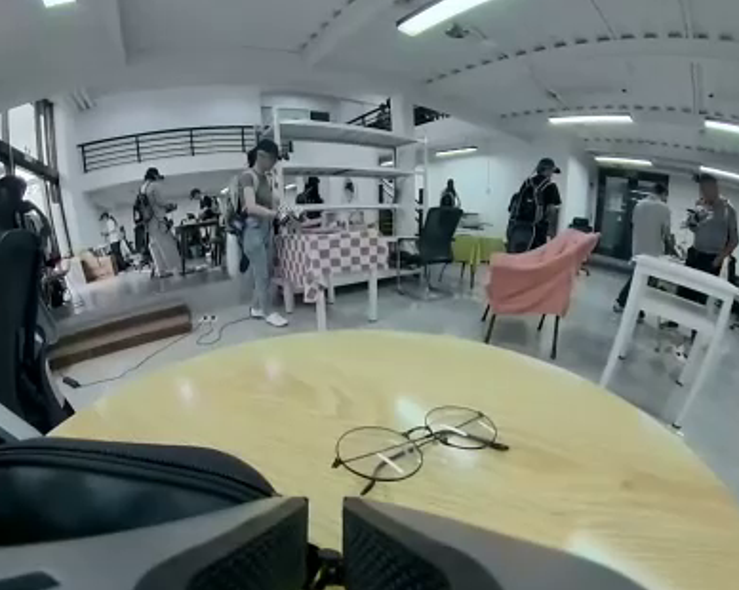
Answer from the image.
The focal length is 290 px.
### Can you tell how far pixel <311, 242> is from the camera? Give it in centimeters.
200.8

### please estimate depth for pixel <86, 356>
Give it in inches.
69.7

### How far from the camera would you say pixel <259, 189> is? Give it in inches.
90.1

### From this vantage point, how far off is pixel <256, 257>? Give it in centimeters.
244.7

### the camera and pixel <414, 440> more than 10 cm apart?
yes

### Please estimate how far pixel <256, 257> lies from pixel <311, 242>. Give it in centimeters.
73.4

